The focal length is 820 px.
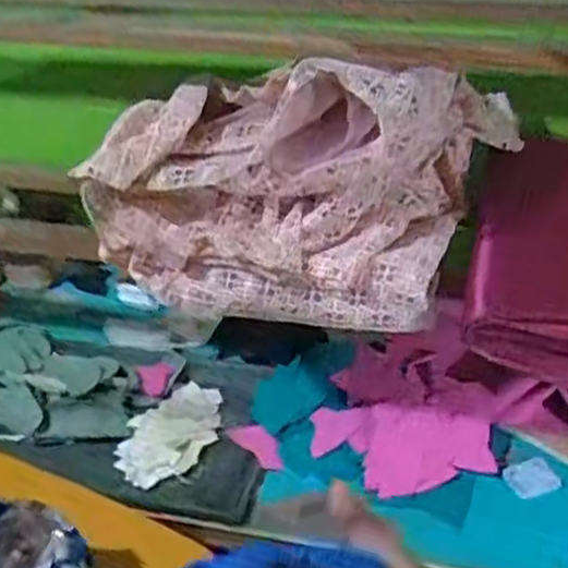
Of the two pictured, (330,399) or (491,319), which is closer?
(491,319)

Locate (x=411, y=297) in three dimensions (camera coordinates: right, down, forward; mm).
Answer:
(110, 11, 705)

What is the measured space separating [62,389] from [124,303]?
202 millimetres

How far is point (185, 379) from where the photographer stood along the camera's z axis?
1023 mm

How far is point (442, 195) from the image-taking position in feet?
2.802

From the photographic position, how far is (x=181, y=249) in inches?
29.14

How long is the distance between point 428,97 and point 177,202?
24.6cm

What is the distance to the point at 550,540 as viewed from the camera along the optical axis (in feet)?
2.748

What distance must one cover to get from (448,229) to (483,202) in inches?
5.23

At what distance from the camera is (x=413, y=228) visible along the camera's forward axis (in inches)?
30.46

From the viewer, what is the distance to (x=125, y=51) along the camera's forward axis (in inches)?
39.38

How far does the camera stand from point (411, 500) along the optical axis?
2.878 ft

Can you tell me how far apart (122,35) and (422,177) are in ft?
1.316

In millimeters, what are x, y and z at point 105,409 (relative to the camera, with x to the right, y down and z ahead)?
(-208, 146, 968)

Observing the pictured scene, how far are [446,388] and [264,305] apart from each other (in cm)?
33.0

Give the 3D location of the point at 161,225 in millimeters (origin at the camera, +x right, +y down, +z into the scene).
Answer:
(-108, -52, 731)

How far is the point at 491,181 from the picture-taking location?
2.930ft

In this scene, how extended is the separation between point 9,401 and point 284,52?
0.529 metres

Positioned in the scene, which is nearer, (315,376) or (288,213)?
(288,213)

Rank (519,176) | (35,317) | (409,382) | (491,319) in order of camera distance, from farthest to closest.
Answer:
1. (35,317)
2. (409,382)
3. (519,176)
4. (491,319)

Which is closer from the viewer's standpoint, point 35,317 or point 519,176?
point 519,176

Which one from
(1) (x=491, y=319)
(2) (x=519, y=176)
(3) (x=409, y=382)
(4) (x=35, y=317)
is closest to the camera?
(1) (x=491, y=319)

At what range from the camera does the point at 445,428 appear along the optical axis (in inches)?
36.30
